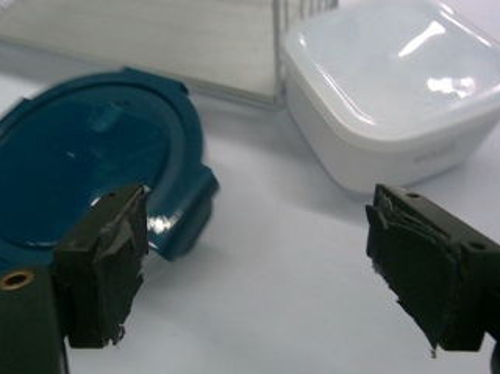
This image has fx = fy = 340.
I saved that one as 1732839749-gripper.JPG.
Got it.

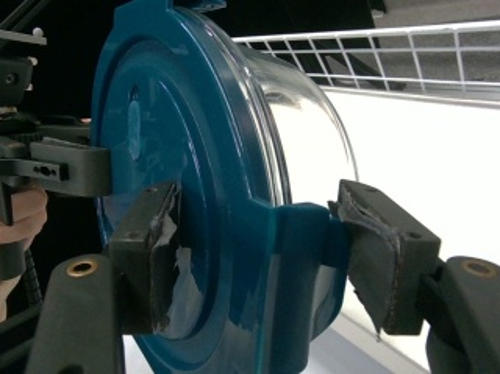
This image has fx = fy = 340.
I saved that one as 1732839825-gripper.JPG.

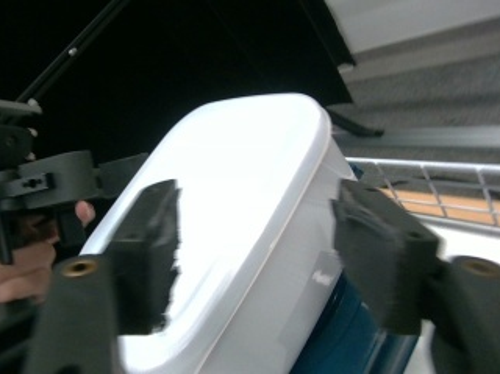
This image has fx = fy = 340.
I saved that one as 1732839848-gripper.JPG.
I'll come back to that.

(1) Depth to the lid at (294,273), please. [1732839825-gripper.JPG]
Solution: 7.5 centimetres.
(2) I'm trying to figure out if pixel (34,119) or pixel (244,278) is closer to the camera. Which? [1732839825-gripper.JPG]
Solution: Pixel (244,278).
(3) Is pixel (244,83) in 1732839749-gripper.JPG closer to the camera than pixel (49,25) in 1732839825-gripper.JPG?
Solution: Yes.
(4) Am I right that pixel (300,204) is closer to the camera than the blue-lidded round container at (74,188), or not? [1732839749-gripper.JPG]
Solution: No.
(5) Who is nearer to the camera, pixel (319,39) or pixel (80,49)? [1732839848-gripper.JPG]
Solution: Pixel (80,49).
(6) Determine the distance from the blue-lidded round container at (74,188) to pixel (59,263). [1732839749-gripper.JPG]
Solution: 12.7 centimetres.
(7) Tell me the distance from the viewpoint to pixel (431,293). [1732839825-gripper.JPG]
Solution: 6.8 centimetres.
